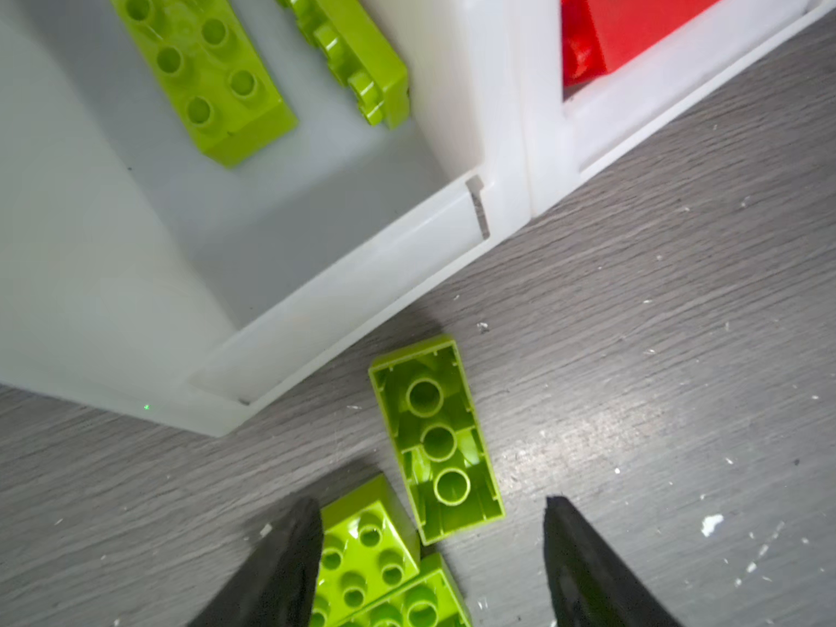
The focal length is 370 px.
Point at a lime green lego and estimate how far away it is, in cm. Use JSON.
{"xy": [187, 33], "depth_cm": 11.6}
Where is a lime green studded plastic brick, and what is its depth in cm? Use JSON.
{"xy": [421, 386], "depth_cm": 13.2}
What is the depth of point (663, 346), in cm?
15.4
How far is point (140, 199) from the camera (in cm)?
13.3
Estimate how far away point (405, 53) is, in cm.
10.5
